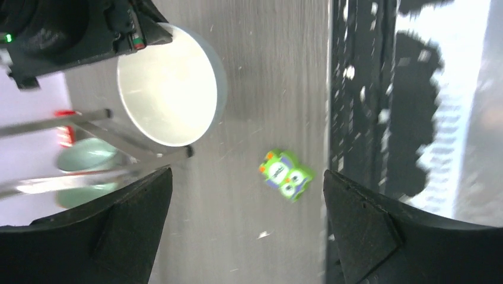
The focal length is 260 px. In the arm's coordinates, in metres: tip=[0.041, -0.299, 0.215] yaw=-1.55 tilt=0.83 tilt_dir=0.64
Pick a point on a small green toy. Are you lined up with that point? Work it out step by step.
Small green toy: at (289, 177)
Going straight down, the gripper lands at: (337, 126)
Gap right in the picture ~ -0.056 m
Gap up in the picture ~ -0.074 m
Picture right, in the arm's axes = (cos(yaw), sin(yaw)) = (cos(-1.55), sin(-1.55)) = (0.021, -1.000)
Picture up, in the arm's axes = (-sin(yaw), cos(yaw)) = (1.000, 0.021)
Move = gap right * picture right + gap up * picture up = -0.056 * (0.021, -1.000) + (-0.074) * (1.000, 0.021) = (-0.075, 0.054) m
Target = tip + move = (0.041, -0.299) + (-0.075, 0.054) = (-0.034, -0.245) m
Distance to move = sqrt((-0.075)**2 + 0.054**2) = 0.092 m
Lined up (within 0.02 m)? 0.092 >= 0.02, so no
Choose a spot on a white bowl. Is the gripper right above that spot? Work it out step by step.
White bowl: at (172, 78)
Going straight down, the gripper lands at: (337, 126)
Gap right in the picture ~ -0.157 m
Gap up in the picture ~ 0.057 m
Picture right, in the arm's axes = (cos(yaw), sin(yaw)) = (cos(-1.55), sin(-1.55)) = (0.021, -1.000)
Picture up, in the arm's axes = (-sin(yaw), cos(yaw)) = (1.000, 0.021)
Move = gap right * picture right + gap up * picture up = -0.157 * (0.021, -1.000) + 0.057 * (1.000, 0.021) = (0.054, 0.158) m
Target = tip + move = (0.041, -0.299) + (0.054, 0.158) = (0.095, -0.141) m
Distance to move = sqrt(0.054**2 + 0.158**2) = 0.167 m
Lined up (within 0.02 m)? 0.167 >= 0.02, so no
